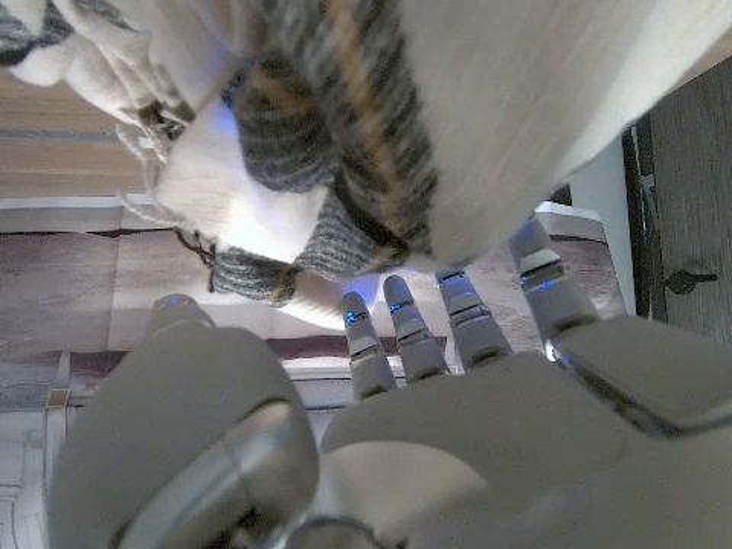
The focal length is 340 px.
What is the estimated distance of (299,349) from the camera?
55.3 centimetres

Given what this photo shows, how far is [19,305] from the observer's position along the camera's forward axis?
45.7 centimetres

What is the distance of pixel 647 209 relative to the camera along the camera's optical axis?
1.582 metres

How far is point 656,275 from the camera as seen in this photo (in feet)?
5.039

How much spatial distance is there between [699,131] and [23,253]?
6.708 ft

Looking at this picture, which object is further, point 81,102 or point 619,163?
point 619,163

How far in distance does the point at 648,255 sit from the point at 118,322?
1926 mm

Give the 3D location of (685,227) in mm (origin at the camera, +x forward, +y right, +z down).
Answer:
(1433, 1249, -164)

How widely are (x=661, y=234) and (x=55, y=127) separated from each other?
197.6cm

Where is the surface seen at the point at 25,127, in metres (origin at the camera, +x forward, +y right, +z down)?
(0.329, -0.350, -0.138)

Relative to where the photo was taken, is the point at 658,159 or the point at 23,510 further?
the point at 658,159

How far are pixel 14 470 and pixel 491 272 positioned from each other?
2.497 feet

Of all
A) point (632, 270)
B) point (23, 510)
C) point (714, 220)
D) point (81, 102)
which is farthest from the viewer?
point (632, 270)

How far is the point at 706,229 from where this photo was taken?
1.351 meters

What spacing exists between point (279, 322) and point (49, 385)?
1.071ft

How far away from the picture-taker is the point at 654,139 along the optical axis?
1.584 meters

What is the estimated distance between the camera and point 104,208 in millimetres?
498

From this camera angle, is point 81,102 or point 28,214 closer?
point 81,102

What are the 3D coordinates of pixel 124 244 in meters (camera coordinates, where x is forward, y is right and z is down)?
(0.487, -0.365, -0.041)

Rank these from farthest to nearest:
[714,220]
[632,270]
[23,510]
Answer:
1. [632,270]
2. [714,220]
3. [23,510]

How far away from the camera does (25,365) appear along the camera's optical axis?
0.440m

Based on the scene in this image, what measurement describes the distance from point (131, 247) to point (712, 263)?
181.3cm

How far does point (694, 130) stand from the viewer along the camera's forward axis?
4.633 ft
